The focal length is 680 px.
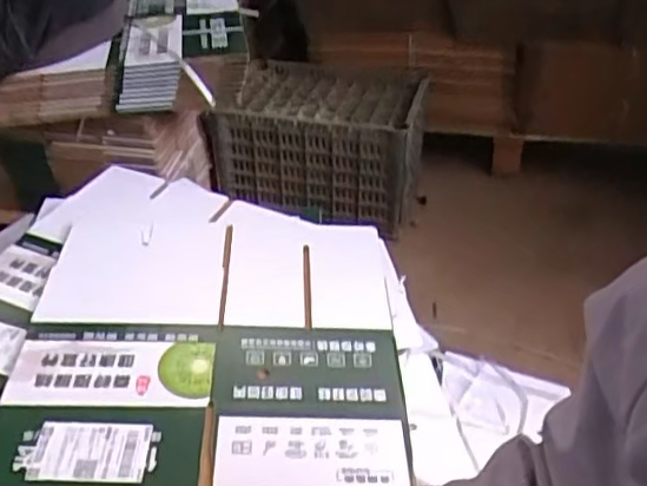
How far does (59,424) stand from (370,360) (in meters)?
0.403

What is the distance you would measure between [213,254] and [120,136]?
1.131 feet

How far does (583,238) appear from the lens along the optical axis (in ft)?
5.506

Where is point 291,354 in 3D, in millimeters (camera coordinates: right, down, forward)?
(-44, 152, 922)

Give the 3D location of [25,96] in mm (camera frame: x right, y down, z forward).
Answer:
(-542, -267, 1218)

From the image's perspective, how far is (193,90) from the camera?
1282mm

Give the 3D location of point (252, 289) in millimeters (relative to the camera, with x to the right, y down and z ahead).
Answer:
(-128, 84, 1222)

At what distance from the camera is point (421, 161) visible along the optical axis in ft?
5.356

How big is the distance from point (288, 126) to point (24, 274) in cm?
66.9

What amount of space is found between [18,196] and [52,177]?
11.4 centimetres

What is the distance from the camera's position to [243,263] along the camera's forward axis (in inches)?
46.79

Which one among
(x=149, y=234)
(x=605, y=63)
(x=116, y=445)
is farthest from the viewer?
(x=605, y=63)

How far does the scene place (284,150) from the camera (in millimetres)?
1525

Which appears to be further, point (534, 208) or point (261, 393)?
point (534, 208)

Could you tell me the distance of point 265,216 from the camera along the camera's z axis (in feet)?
3.768

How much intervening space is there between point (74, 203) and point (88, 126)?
0.208 metres

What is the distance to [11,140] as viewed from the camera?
133.1 centimetres

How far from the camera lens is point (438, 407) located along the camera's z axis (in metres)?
0.902

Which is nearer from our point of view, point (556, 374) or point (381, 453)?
point (381, 453)

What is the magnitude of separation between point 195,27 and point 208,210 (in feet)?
1.306

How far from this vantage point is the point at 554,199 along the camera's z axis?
5.541ft

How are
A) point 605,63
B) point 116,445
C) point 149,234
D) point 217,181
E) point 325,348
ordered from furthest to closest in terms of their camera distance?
1. point 217,181
2. point 605,63
3. point 149,234
4. point 325,348
5. point 116,445

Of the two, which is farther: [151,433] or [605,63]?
[605,63]
